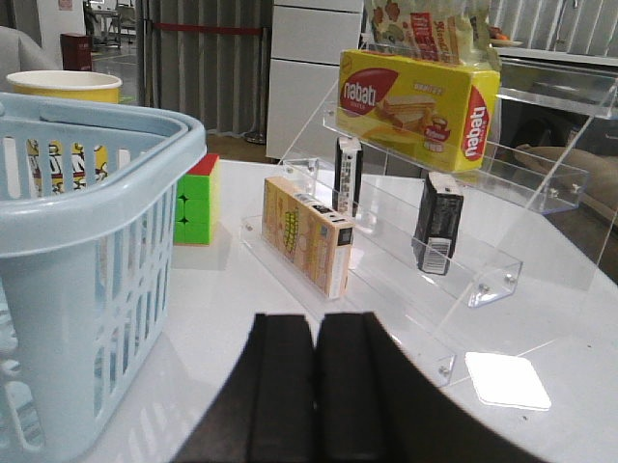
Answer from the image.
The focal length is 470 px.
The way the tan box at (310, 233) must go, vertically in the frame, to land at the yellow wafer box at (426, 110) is up.
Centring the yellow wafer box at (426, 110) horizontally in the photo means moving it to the left.
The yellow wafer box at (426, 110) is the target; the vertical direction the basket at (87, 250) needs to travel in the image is up.
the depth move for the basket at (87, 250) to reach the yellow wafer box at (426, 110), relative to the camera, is farther
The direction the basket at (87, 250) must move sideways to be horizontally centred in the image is right.
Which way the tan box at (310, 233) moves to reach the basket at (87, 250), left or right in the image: left.
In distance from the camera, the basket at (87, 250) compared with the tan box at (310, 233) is closer.
